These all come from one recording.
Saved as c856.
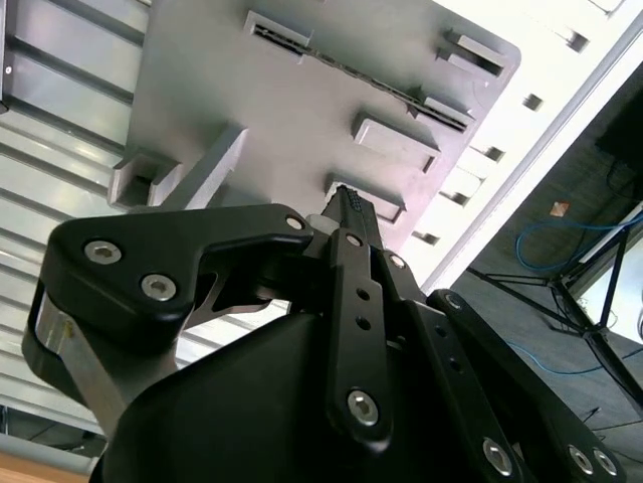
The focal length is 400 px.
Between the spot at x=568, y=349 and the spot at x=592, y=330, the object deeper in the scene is the spot at x=568, y=349.
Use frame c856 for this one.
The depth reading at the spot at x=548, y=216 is 48.1 inches.
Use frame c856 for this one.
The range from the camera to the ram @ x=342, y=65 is 9.3 inches.
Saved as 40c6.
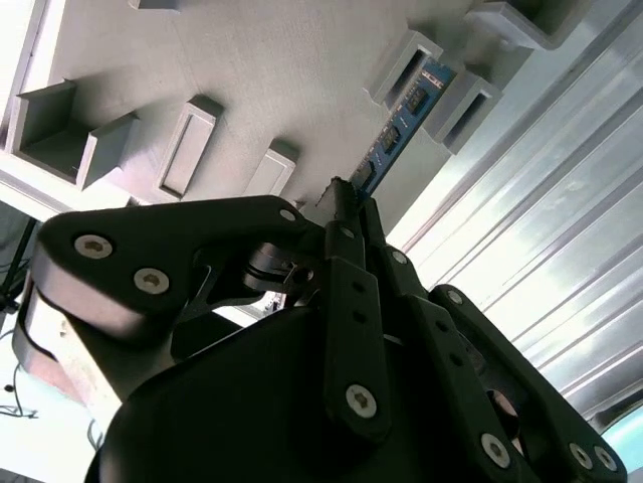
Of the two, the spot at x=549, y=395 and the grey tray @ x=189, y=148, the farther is the grey tray @ x=189, y=148.
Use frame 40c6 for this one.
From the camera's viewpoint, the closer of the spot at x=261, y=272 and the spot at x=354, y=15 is the spot at x=261, y=272.
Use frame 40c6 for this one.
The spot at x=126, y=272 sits 2.9 inches from the camera.
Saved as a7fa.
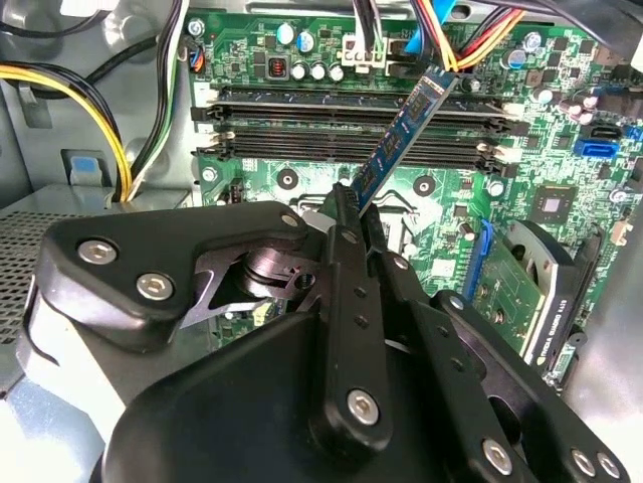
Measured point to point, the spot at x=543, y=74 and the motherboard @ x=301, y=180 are 5.1 inches apart.
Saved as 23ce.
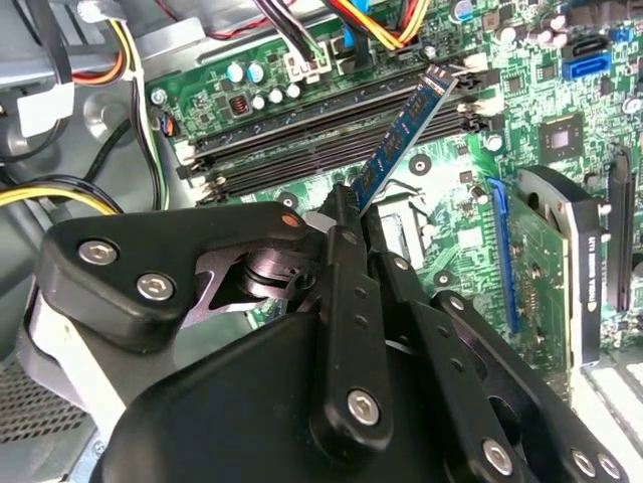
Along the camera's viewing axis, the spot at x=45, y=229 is 9.9 inches out.
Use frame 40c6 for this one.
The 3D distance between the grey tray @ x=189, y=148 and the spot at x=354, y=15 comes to 4.2 inches.
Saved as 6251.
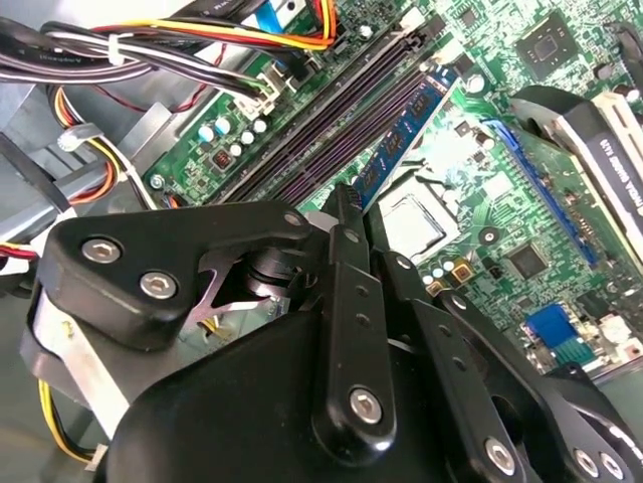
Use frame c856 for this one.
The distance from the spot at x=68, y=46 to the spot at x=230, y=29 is 4.3 inches.
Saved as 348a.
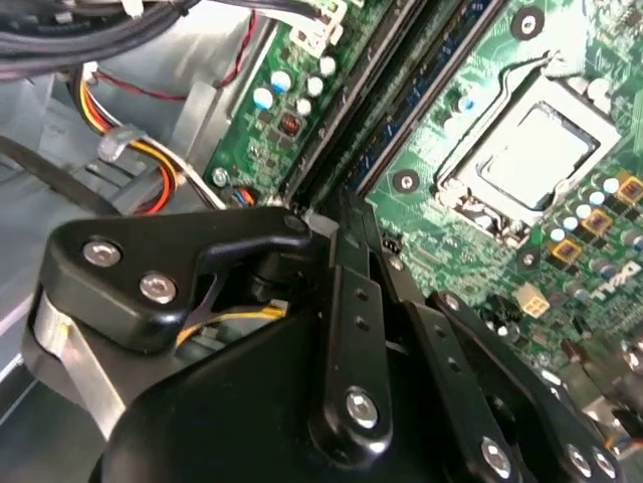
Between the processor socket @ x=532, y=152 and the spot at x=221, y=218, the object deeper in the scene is the processor socket @ x=532, y=152.
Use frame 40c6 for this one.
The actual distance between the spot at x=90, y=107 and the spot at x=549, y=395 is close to 9.5 inches.
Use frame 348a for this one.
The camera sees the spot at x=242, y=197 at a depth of 7.1 inches.
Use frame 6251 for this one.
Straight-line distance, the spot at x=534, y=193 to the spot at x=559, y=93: 3.3 inches.
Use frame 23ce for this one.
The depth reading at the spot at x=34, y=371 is 3.3 inches.
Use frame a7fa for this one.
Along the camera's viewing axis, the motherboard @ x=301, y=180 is 8.7 inches out.
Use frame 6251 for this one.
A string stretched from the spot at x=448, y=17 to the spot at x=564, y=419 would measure 6.6 inches.
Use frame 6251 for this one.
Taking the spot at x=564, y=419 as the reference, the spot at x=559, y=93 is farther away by 2.1 inches.
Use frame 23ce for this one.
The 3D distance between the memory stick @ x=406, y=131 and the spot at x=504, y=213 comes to 3.7 inches.
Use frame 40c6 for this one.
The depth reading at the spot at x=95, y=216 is 3.2 inches.
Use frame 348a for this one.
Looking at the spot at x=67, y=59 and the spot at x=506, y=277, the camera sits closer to the spot at x=67, y=59.
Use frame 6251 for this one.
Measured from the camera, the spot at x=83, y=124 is 7.4 inches away.
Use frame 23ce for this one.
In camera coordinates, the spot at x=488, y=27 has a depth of 7.1 inches.
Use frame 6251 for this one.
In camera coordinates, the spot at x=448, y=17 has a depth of 7.0 inches.
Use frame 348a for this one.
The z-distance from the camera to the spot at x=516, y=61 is 6.1 inches.
